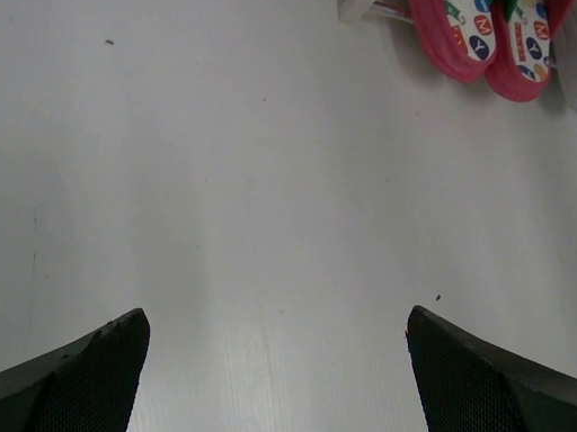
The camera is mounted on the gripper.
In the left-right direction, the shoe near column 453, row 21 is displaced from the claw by seventeen centimetres right.
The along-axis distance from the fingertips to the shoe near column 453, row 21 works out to thirty-seven centimetres.
